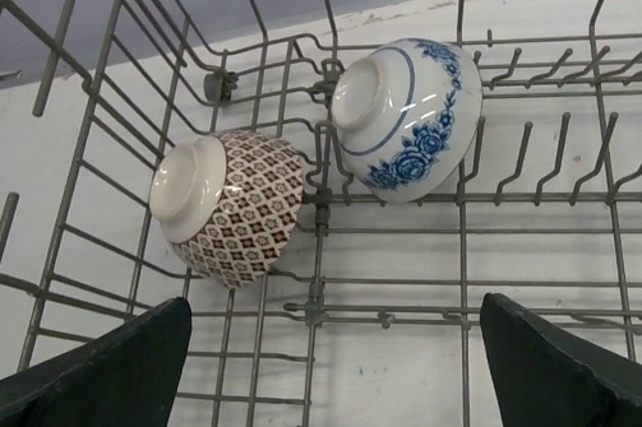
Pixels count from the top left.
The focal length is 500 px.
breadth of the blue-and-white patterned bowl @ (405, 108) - 9.2 centimetres.
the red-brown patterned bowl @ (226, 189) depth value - 29.7 centimetres.
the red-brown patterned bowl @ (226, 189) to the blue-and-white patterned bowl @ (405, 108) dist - 11.8 centimetres.
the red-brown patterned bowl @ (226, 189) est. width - 9.8 centimetres.
